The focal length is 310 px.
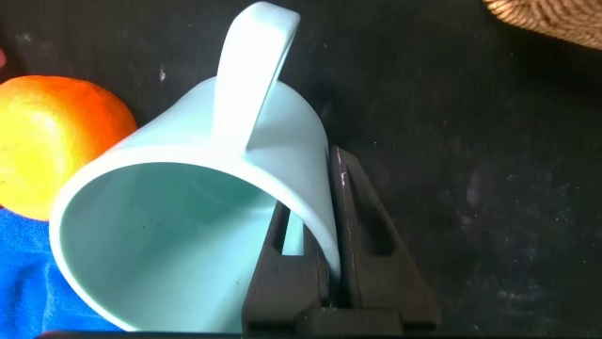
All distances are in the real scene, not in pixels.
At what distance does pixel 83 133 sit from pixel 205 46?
7.3cm

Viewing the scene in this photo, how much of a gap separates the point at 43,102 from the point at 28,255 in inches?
4.19

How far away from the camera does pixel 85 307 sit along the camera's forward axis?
7.28 inches

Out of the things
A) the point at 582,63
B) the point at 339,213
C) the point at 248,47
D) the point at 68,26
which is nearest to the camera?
the point at 248,47

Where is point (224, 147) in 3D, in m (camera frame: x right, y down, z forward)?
(-0.018, -0.006, 0.073)

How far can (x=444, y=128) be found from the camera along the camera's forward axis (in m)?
0.16

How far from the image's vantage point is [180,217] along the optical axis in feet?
0.44

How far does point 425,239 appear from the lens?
18.3cm

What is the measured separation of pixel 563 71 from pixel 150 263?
0.677ft

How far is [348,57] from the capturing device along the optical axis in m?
0.15

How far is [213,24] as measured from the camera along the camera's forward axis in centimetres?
15.7

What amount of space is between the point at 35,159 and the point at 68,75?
0.07 m

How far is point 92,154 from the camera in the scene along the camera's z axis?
0.452 ft

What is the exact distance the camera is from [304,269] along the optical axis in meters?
0.08

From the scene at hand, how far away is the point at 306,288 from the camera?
72mm

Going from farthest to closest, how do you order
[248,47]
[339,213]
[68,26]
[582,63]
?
[68,26], [582,63], [339,213], [248,47]

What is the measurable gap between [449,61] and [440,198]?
0.07 meters

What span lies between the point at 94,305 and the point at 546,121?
21.2cm

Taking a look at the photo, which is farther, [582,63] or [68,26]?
[68,26]

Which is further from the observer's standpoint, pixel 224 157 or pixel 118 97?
pixel 118 97

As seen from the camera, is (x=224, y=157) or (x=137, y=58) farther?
(x=137, y=58)

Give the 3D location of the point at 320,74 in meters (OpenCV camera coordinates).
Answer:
(0.011, -0.051, 0.159)

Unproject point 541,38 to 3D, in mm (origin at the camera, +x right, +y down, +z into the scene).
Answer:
(116, -64, 144)
